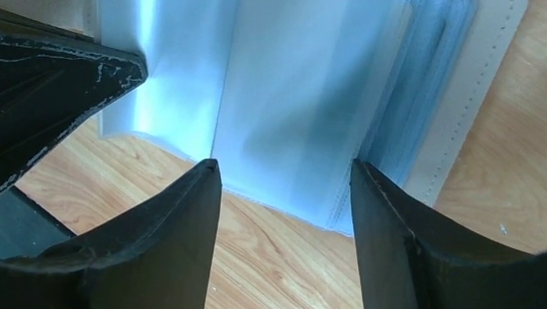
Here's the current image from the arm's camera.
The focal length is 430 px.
> The spot at pixel (237, 198) vs the spot at pixel (351, 119), which is nearer the lens?
spot at pixel (351, 119)
> From the camera's point of view, is the spot at pixel (266, 58) more than 9.5 cm away?
Yes
> Estimate how far from the lens the spot at pixel (377, 225) is. In cm, please. Leave out the unit.
10.3
> What is the true 3D distance from the spot at pixel (266, 58) to the spot at pixel (237, 198) in cm? Leave out the unit.
7.4
> what is distance of the spot at pixel (152, 132) to the camera
In cm, please. Leave out the unit.
19.4
> What's the distance from my viewpoint to the spot at pixel (211, 122) in cm? Leave out the unit.
17.6
> Compute the norm of the vector from the spot at pixel (510, 124) to the spot at pixel (152, 132). In cm, please. Leave out the unit.
14.3
> the depth at the spot at pixel (510, 124) in cm? Leave out the unit.
13.6
